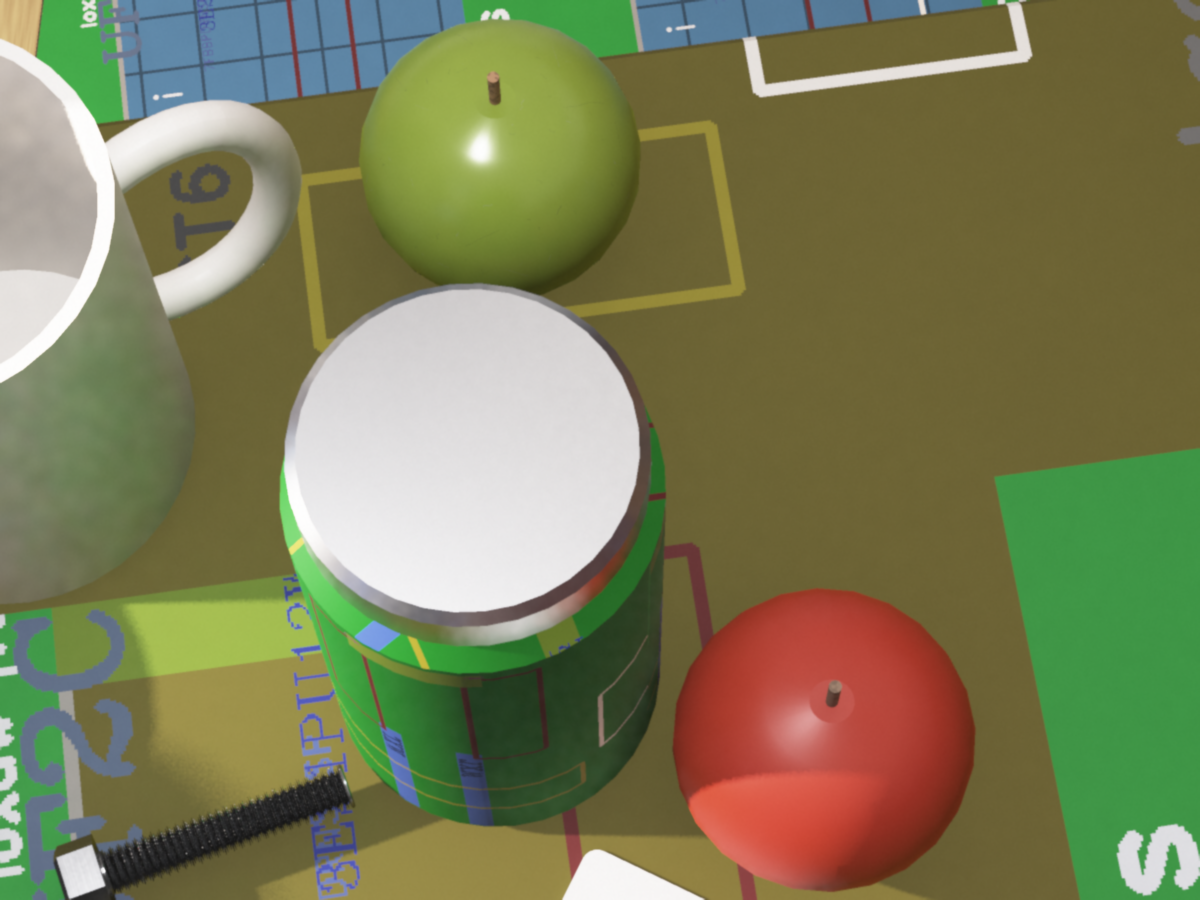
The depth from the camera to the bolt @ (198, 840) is 24.4 inches.
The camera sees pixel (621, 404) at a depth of 20.3 inches.
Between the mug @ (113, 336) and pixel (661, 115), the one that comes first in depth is the mug @ (113, 336).
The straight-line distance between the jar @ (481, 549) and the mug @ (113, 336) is 4.1 inches.
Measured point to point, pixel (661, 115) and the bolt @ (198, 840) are 7.7 inches apart.
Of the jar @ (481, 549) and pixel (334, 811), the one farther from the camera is pixel (334, 811).
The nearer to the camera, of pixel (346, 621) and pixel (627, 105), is pixel (346, 621).
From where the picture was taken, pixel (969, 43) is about 27.3 inches away.
